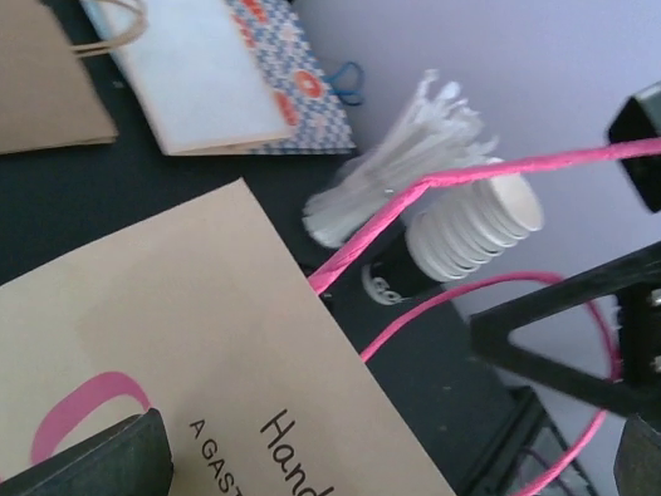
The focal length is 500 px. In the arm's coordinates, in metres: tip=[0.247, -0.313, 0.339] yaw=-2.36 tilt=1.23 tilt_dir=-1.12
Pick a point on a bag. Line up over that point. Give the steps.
Bag: at (186, 314)
Going straight down, the gripper lands at: (389, 446)
Gap right in the image: about -0.037 m
Gap up in the image: about 0.030 m
Image right, in the arm's axes = (cos(yaw), sin(yaw)) = (cos(-2.36), sin(-2.36)) = (-0.710, -0.704)
Image up, in the arm's axes = (-sin(yaw), cos(yaw)) = (0.704, -0.710)
Move = gap right * image right + gap up * image up = -0.037 * (-0.710, -0.704) + 0.030 * (0.704, -0.710) = (0.047, 0.005) m
New position = tip + move = (0.247, -0.313) + (0.047, 0.005) = (0.294, -0.308) m
Distance to move = sqrt(0.047^2 + 0.005^2) = 0.047 m
Already lined up (within 0.02 m)? 0.047 >= 0.02, so no
